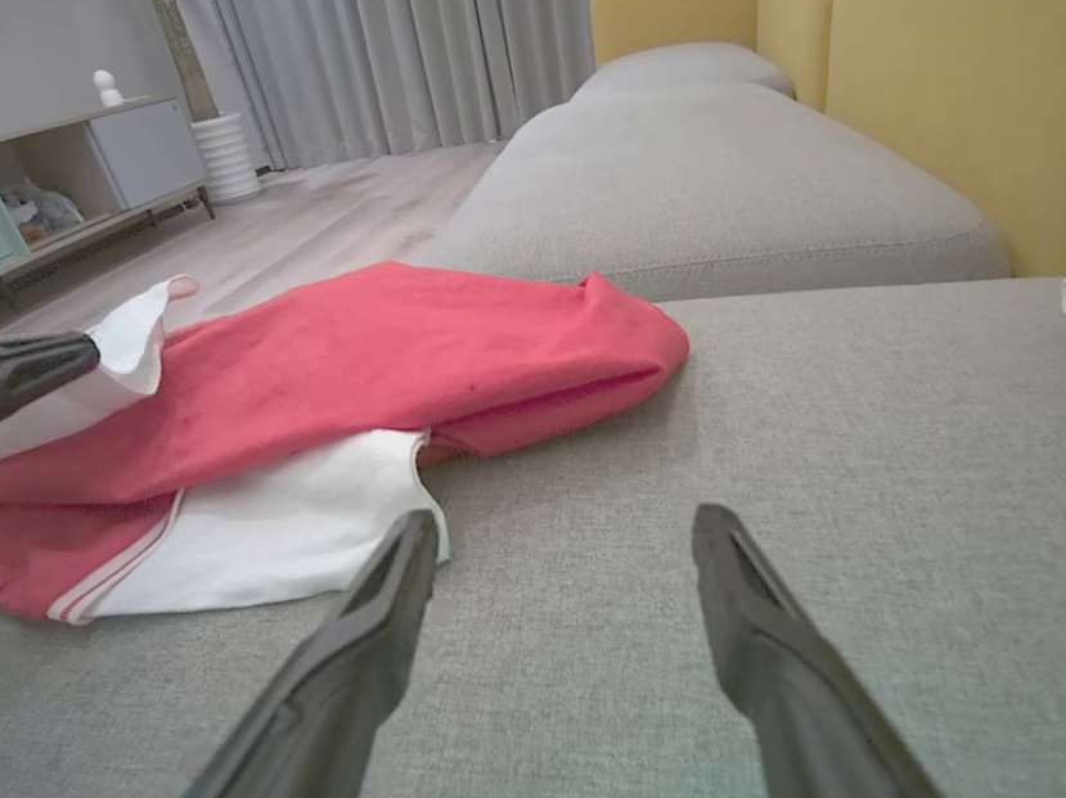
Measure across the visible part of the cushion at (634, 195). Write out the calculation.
Actual size ≈ 48.6 cm
Opposite edges: (461, 208), (928, 175)
Apparent size = √((928 − 461)² + (208 − 175)²) = 468 px
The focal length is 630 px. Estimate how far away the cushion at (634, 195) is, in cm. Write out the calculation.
Distance from the camera = focal length × actual size / apparent size = 630 × 48.6 / 468 = 65.4 cm
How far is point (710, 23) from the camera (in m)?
2.229
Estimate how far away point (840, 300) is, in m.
0.343
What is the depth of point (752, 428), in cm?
23.6
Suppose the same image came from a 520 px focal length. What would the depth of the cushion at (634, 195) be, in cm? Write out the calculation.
Distance from the camera = focal length × actual size / apparent size = 520 × 48.6 / 468 = 54.0 cm
